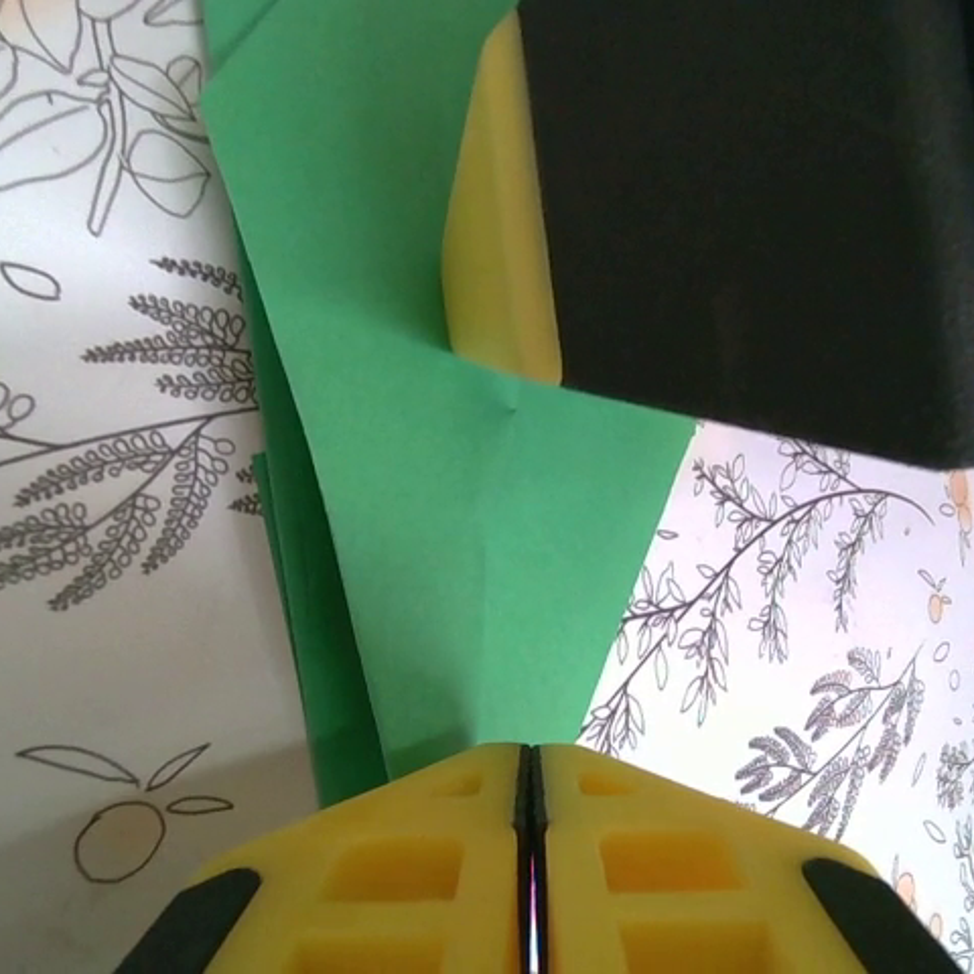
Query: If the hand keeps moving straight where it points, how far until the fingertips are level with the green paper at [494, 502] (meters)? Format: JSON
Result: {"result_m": 0.034}
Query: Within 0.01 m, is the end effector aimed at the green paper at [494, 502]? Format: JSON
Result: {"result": false}
